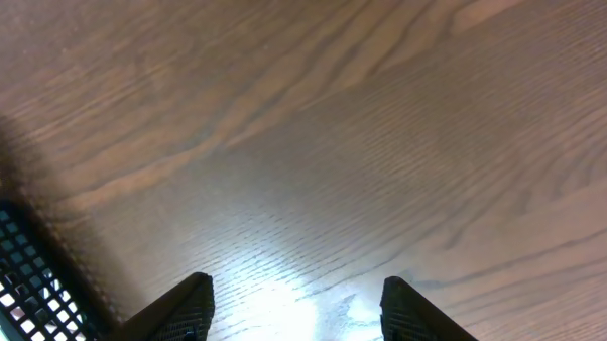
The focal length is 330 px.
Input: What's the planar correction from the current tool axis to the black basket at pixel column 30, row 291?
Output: left: 8.4 in, down: 4.6 in
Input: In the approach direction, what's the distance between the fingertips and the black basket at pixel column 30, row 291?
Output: 4.9 in
